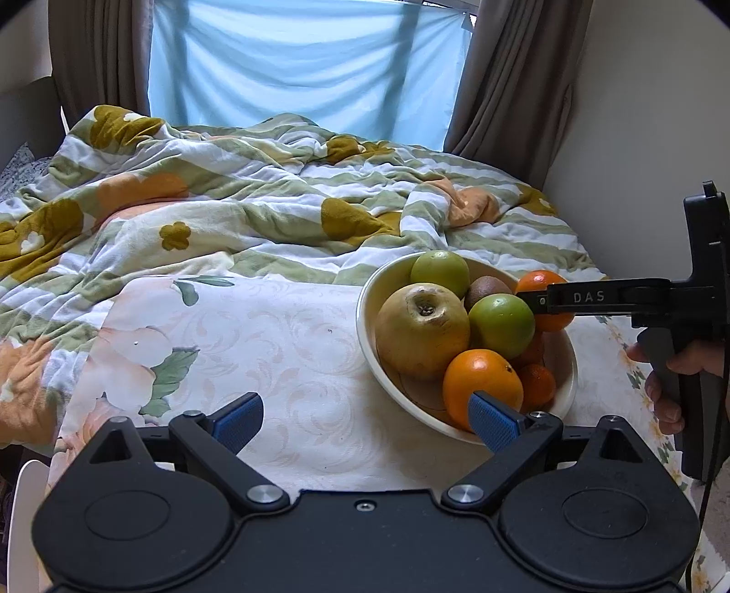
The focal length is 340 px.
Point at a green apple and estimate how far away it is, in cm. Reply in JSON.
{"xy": [445, 268], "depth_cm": 28.3}
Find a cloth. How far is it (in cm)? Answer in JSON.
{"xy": [515, 89], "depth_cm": 102.6}
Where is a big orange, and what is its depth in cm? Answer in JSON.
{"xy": [472, 371], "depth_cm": 20.2}
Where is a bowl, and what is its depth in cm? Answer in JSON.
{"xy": [561, 365], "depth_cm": 26.4}
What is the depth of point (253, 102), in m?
1.145
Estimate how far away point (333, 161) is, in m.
0.957
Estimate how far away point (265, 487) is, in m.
0.063
